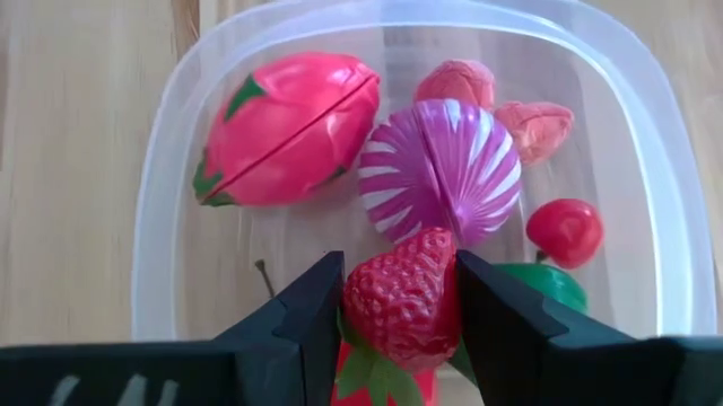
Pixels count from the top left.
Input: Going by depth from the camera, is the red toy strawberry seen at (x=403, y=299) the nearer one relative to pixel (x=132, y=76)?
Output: yes
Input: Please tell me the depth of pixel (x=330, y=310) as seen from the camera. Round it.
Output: 0.08 meters
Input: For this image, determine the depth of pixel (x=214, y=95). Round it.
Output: 0.17 meters
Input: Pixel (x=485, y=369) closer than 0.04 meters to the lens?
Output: no
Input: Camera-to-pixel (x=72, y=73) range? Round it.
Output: 0.17 meters
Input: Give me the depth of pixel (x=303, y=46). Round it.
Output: 0.17 meters
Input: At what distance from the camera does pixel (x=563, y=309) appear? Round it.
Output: 0.07 meters
